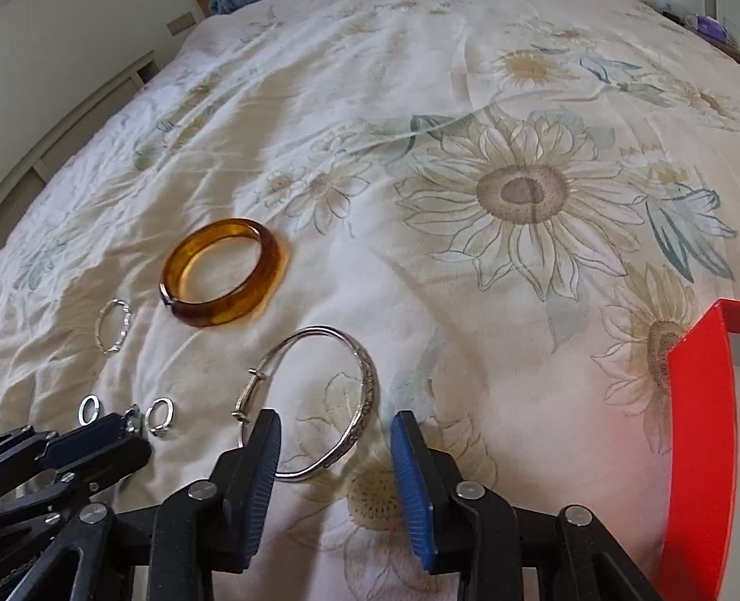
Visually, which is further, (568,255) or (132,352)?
(132,352)

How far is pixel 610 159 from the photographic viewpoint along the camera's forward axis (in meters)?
0.174

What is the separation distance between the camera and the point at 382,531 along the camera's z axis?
0.108 meters

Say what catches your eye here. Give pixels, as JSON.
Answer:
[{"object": "red jewelry box", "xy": [700, 456]}, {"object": "amber bangle", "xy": [223, 272]}, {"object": "thin silver bangle", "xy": [319, 395]}]

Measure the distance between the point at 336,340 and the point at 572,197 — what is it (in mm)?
139

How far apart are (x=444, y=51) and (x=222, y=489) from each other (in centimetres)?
42.7

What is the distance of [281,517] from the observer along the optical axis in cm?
11.9

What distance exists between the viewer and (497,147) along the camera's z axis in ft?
0.667

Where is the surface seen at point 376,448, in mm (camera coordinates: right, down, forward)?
(3, 53, 125)

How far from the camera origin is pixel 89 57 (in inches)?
42.34

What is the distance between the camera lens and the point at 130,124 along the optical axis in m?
0.603

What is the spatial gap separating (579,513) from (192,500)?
0.089m

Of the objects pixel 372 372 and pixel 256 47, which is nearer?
pixel 372 372

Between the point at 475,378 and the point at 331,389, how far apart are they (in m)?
0.057

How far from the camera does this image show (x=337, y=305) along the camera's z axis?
16.8cm

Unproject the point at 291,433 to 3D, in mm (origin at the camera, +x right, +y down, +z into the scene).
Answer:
(-31, 54, 140)

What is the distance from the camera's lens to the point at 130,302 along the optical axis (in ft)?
0.707
